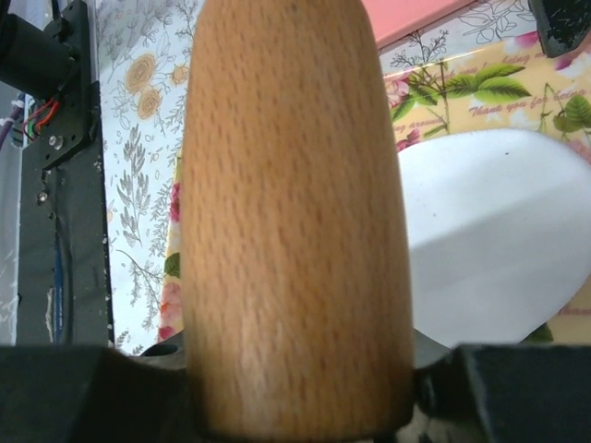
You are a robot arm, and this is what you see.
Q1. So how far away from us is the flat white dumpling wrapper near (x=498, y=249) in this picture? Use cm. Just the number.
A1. 17.6

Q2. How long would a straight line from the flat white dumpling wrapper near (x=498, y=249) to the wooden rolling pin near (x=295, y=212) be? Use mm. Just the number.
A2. 153

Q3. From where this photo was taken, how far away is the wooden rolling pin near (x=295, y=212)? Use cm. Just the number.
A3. 5.5

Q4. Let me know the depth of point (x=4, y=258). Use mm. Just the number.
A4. 402

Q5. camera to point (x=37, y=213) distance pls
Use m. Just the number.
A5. 0.389

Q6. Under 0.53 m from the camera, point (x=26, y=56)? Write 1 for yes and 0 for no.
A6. 1

